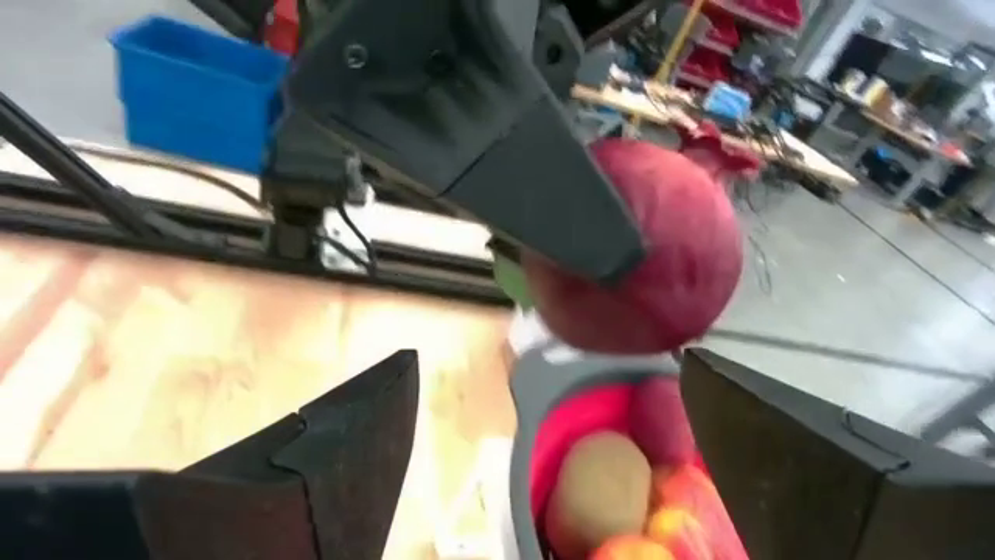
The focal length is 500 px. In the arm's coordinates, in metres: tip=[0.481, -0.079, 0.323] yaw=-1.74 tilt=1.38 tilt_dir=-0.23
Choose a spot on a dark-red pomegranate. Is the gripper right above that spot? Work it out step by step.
Dark-red pomegranate: pixel (644, 316)
Going straight down, the gripper lands at: (549, 368)
Error right in the image ≈ 0.013 m
Error up in the image ≈ -0.002 m
Image right, in the arm's axes = (cos(yaw), sin(yaw)) = (cos(-1.74), sin(-1.74)) = (-0.168, -0.986)
Image up, in the arm's axes = (-sin(yaw), cos(yaw)) = (0.986, -0.168)
Move = error right × image right + error up × image up = 0.013 × (-0.168, -0.986) + (-0.002) × (0.986, -0.168) = (-0.004, -0.012) m
New position = tip + move = (0.481, -0.079) + (-0.004, -0.012) = (0.477, -0.091) m
Length of the move = √((-0.004)² + (-0.012)²) = 0.013 m
Lined up (within 0.02 m)? 0.013 < 0.02, so yes
